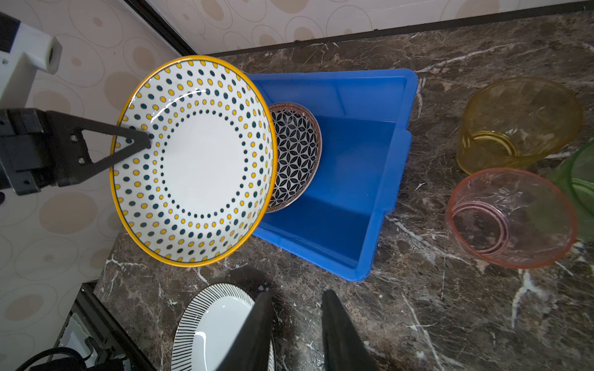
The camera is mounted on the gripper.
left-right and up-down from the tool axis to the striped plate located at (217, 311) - Left by 5.4 in and down by 10.3 in.
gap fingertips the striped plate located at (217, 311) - 13.4 in.
